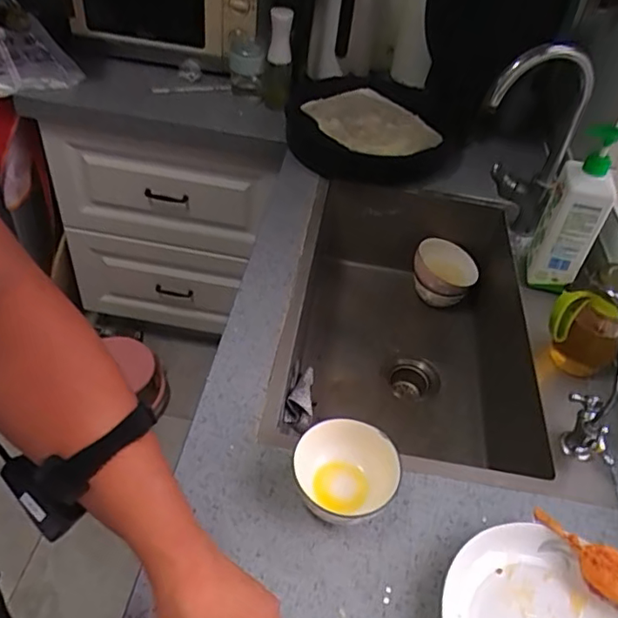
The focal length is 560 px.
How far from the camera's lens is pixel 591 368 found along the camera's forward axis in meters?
0.781

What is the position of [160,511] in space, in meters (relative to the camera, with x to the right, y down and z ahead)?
(-0.108, 0.147, 0.409)

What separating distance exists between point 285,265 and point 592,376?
481 millimetres

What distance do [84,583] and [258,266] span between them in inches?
34.82

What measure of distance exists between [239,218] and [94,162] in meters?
0.378

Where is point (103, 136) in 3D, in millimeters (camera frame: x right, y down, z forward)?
(-484, -407, 1321)

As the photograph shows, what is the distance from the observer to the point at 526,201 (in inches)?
39.40

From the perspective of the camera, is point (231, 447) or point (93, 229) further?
point (93, 229)

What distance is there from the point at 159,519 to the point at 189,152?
1031 millimetres

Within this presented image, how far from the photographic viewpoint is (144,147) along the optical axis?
131.1 cm

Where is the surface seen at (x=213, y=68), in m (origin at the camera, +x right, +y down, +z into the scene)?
(-0.234, -0.590, 1.376)

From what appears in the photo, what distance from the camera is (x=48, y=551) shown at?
50.28 inches

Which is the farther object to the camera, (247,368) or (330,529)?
(247,368)

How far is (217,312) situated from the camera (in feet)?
5.325

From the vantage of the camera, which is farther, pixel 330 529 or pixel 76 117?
pixel 76 117

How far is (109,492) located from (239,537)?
23.8 centimetres

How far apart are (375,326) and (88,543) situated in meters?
0.813

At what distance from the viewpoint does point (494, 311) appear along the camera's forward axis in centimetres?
112.8

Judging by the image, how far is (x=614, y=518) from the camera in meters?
0.645

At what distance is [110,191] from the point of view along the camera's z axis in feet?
4.623

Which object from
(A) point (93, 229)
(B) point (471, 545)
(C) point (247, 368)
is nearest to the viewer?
(B) point (471, 545)

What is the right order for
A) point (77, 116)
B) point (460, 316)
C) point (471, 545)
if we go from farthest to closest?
point (77, 116) > point (460, 316) > point (471, 545)

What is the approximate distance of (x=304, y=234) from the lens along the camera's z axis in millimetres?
1010
